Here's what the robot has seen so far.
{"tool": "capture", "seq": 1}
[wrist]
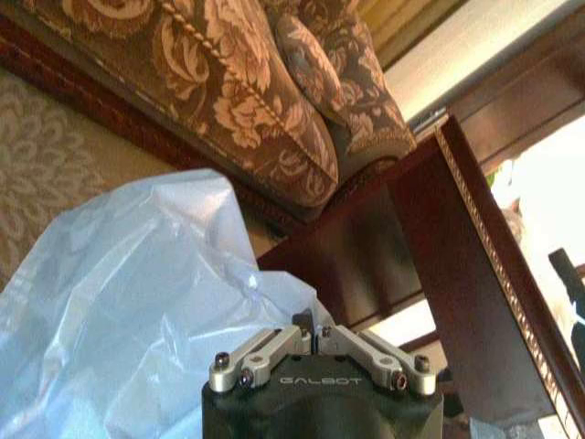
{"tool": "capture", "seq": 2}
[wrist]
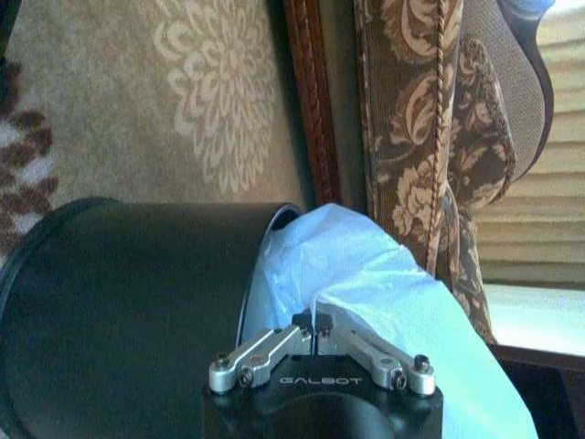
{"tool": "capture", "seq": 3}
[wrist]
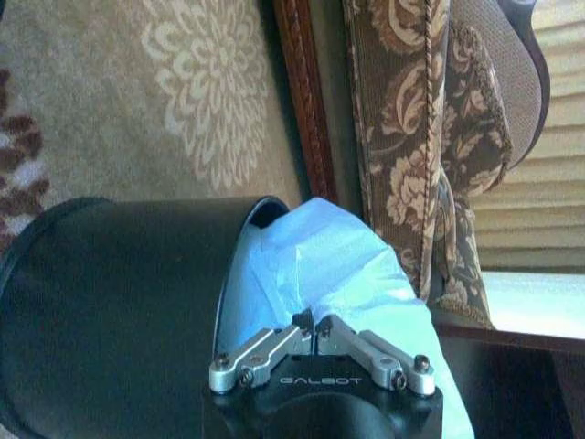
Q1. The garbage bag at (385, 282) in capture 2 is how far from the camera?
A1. about 21.0 cm

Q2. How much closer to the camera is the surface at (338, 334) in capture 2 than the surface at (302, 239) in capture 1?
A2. 57.6 cm

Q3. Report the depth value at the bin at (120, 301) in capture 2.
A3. about 24.3 cm

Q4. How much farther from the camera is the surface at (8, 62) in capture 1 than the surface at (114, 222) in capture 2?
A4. 33.5 cm

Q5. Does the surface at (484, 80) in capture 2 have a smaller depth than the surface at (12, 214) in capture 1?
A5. no

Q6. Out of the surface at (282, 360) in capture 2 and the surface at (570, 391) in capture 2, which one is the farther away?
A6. the surface at (570, 391) in capture 2

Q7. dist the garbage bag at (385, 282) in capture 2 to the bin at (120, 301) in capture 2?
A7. about 21.1 cm

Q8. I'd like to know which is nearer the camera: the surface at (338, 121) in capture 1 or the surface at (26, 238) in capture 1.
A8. the surface at (26, 238) in capture 1

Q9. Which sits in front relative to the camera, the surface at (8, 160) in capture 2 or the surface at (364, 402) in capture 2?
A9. the surface at (364, 402) in capture 2

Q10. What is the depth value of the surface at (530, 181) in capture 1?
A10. about 252.0 cm

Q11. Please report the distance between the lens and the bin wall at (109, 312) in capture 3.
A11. about 24.8 cm

